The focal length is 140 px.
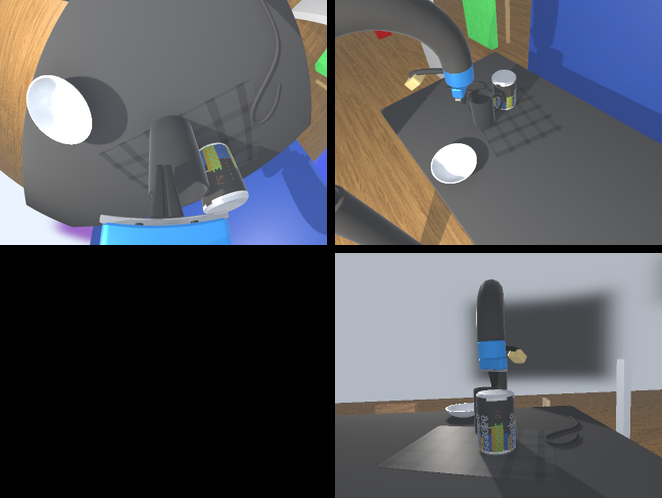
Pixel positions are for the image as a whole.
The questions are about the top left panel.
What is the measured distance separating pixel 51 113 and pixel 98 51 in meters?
0.13

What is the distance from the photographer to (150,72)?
0.16 metres

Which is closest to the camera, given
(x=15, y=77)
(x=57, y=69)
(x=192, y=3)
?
(x=192, y=3)

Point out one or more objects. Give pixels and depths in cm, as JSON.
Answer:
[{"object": "can", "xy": [222, 180], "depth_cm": 17.9}, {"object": "mug", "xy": [179, 154], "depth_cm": 14.3}, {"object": "bowl", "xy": [59, 109], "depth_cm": 17.6}]

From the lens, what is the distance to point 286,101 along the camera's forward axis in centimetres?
20.0

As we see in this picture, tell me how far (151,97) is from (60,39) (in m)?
0.14

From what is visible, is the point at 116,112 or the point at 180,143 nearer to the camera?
the point at 180,143

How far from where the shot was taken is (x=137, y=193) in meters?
0.35

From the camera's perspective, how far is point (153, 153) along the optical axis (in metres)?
0.16

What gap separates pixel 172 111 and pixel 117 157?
0.455 ft

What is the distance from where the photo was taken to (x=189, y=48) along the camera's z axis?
148 millimetres

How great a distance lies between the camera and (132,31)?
0.430 ft

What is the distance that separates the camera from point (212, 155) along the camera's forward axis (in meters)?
0.22

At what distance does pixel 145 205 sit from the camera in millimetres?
409

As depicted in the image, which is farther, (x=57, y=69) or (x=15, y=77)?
(x=15, y=77)

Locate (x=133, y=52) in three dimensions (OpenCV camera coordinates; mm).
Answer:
(-33, -81, 146)

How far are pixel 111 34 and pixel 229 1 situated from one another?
0.15m

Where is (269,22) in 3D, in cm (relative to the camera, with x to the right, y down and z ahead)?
(15.0, -13.4, 12.2)
